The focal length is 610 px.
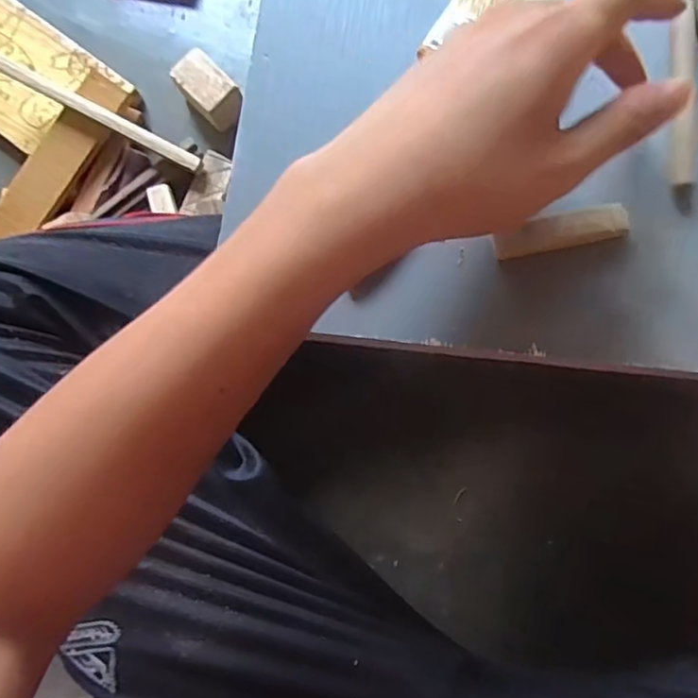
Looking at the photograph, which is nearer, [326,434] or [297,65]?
[297,65]

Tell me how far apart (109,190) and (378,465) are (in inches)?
14.03

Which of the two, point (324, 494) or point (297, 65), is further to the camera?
point (324, 494)

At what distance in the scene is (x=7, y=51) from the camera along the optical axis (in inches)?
25.15

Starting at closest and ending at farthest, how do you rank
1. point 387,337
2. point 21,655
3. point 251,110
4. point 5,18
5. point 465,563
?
point 21,655 < point 387,337 < point 251,110 < point 465,563 < point 5,18

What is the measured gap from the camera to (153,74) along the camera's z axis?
2.119 feet

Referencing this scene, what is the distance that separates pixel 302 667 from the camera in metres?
0.35

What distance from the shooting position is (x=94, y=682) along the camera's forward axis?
0.38 metres

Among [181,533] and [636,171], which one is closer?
[636,171]

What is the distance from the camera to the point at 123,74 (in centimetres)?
64.6

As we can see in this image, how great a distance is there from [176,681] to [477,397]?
30.6cm

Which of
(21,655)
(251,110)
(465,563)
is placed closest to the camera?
(21,655)

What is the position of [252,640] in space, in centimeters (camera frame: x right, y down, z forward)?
(-5.7, 17.6, 36.5)

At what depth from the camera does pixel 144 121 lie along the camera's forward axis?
0.62 metres

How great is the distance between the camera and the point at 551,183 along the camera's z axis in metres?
0.23

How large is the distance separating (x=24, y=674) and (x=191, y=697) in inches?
6.06

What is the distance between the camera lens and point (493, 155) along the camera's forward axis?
21.5 cm

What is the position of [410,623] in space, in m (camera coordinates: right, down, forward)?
(0.039, 0.173, 0.372)

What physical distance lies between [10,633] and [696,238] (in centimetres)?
35.0

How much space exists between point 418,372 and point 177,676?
0.949 ft

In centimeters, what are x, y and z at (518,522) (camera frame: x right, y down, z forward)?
(14.3, 14.7, 49.5)

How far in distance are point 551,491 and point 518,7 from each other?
14.76 inches

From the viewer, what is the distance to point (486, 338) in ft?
0.97
